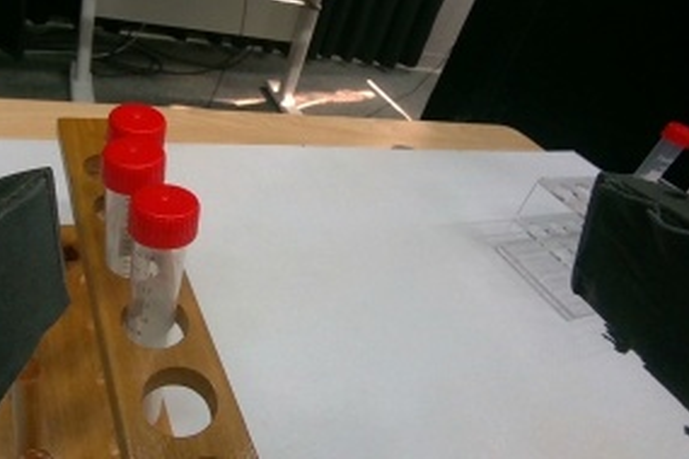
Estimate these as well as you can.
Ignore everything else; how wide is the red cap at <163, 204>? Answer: 19 millimetres
